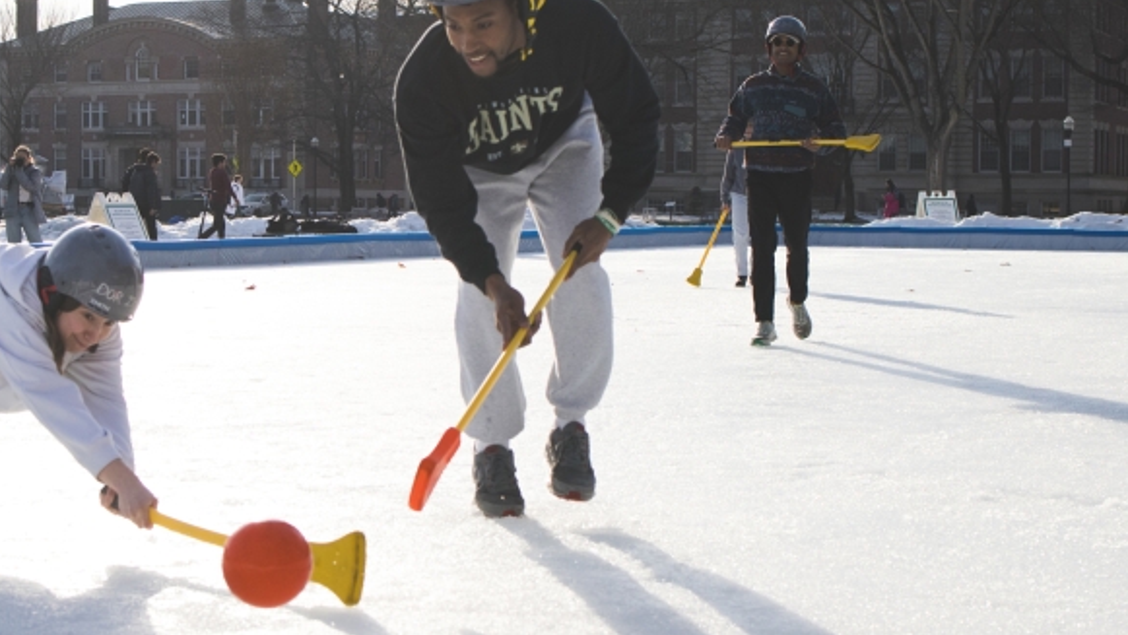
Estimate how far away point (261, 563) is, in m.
2.689
